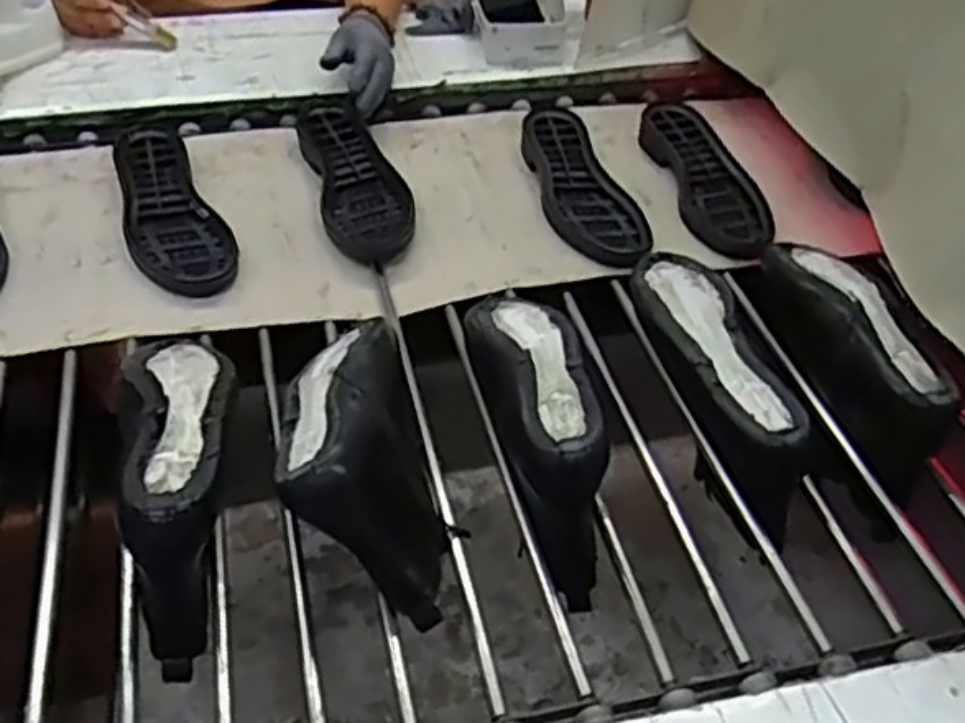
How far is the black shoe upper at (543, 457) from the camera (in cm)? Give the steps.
Edge pixels: (484, 299), (590, 610)
Actual span ≈ 26.6 cm
Span in pixels = sqrt((590 - 484)^2 + (610 - 299)^2) = 329 px
Focal length ≈ 930 px
Distance = focal length * actual span / span in pixels = 930 * 26.6 / 329 = 75.2 cm
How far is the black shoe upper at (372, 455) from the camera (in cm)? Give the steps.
Edge pixels: (342, 334), (425, 632)
Actual span ≈ 23.5 cm
Span in pixels = sqrt((425 - 342)^2 + (632 - 334)^2) = 309 px
Distance = focal length * actual span / span in pixels = 930 * 23.5 / 309 = 70.7 cm
